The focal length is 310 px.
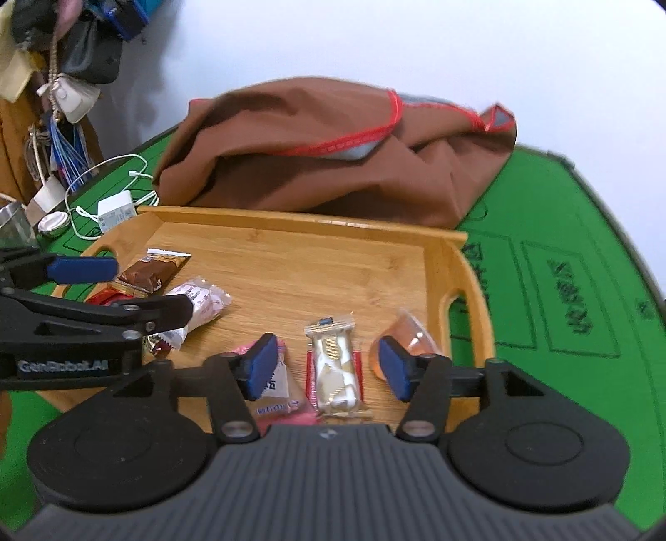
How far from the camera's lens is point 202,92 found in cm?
73.2

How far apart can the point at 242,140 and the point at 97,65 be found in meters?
0.571

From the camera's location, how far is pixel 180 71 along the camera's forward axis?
2.289 ft

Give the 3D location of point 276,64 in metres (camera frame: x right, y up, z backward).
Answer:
(-0.127, 0.495, -0.647)

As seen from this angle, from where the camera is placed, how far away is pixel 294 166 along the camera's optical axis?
0.296 metres

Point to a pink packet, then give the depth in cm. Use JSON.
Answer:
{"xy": [277, 395], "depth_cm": 16.3}

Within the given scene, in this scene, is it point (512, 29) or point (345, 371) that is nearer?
point (345, 371)

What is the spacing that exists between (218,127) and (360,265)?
218 mm

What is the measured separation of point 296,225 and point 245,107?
15.3 cm

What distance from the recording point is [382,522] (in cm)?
3.2

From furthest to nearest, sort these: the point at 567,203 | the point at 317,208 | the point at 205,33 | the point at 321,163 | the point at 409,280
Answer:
the point at 205,33 → the point at 567,203 → the point at 317,208 → the point at 321,163 → the point at 409,280

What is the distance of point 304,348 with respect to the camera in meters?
0.216

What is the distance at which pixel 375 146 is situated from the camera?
11.12 inches

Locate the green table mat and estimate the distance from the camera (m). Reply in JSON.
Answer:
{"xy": [583, 291], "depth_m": 0.261}

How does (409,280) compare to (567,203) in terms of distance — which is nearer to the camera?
(409,280)

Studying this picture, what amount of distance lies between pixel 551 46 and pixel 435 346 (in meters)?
0.739

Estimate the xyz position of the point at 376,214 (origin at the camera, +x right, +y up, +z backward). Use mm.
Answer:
(48, 50, -302)

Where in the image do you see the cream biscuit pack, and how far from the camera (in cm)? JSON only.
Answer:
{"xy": [335, 371], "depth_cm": 17.8}

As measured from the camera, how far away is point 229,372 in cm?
8.4

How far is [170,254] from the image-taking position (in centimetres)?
28.9

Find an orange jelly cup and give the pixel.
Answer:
(410,339)
